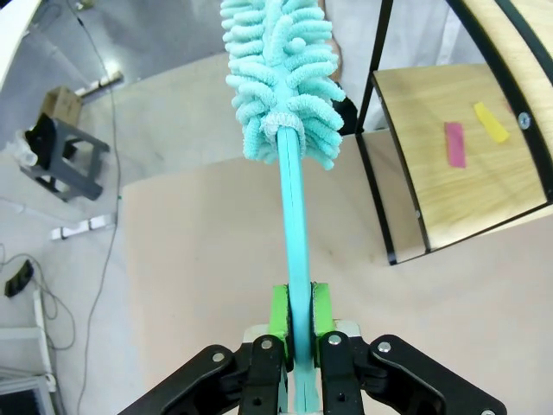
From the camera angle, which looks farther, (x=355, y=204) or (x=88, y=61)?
(x=88, y=61)

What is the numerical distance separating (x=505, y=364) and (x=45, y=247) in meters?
2.066

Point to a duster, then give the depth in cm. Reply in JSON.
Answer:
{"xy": [282, 82], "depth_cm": 14.3}

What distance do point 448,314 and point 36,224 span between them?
82.02 inches

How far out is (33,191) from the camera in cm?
159.0

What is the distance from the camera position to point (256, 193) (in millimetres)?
464

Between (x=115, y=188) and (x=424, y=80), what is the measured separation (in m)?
1.609

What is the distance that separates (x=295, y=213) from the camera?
0.138 meters

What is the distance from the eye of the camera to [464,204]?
267 mm

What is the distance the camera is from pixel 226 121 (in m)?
1.541

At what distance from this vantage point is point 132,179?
5.005 ft

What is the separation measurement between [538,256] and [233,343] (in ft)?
1.644

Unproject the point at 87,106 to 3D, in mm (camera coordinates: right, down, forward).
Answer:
(-1272, -698, 1708)

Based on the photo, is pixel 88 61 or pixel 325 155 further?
pixel 88 61

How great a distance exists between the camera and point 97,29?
192.1 centimetres

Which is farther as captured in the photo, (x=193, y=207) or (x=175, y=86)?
(x=175, y=86)

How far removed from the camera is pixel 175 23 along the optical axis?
1.769 m

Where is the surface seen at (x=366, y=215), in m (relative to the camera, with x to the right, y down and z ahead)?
(0.122, 0.004, 0.437)
